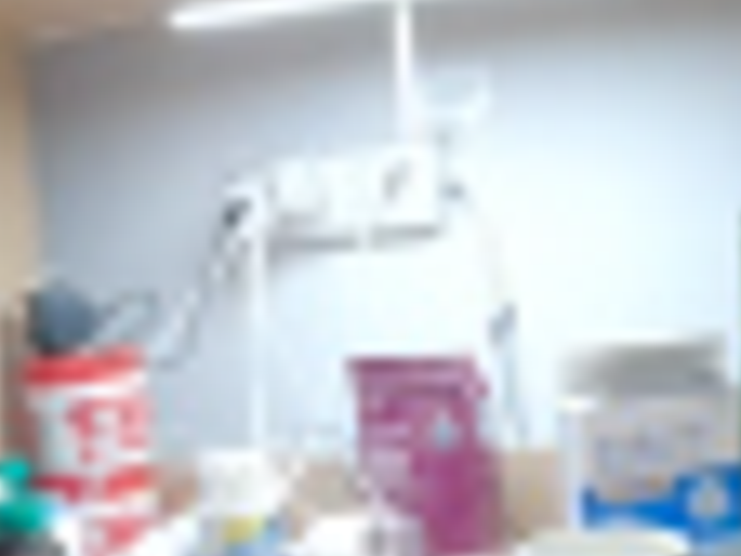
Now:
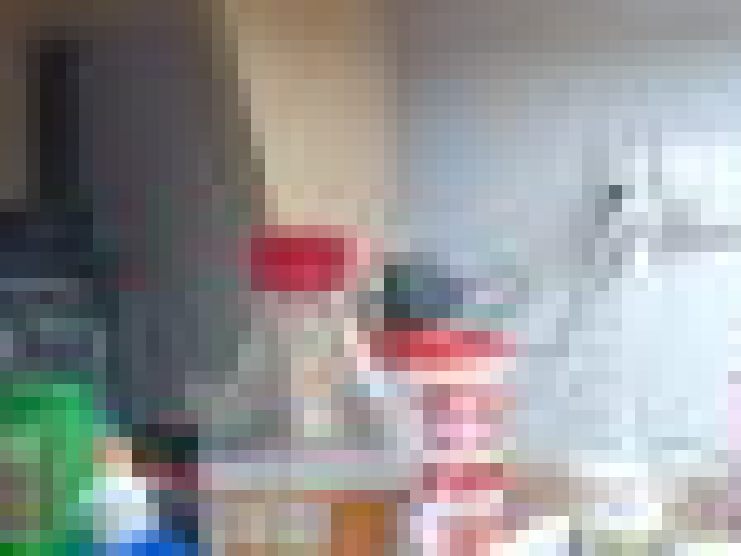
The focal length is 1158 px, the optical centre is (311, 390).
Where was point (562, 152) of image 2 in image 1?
[194, 179]
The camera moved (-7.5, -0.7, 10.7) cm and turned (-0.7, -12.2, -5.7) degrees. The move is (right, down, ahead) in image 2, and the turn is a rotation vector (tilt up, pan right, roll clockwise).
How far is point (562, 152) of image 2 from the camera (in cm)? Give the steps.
In image 1: (194, 179)
Lens distortion: too large to triangulate
Depth ≈ 96.7 cm
